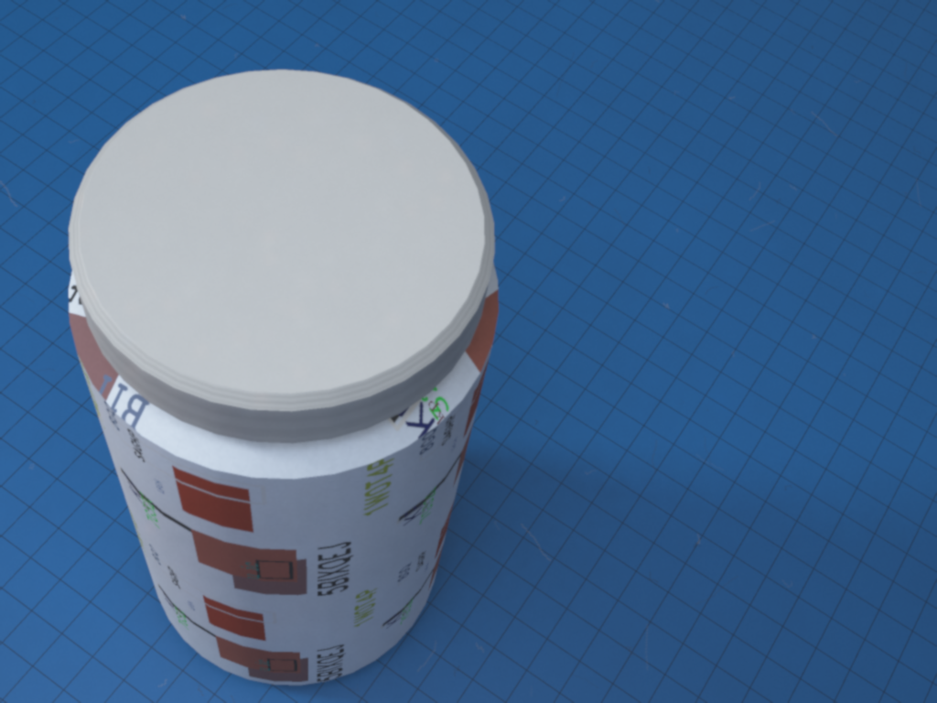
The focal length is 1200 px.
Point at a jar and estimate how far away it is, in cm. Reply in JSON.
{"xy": [285, 358], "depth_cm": 18.5}
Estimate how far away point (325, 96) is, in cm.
21.3
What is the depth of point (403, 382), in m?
0.188
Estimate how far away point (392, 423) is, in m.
0.200
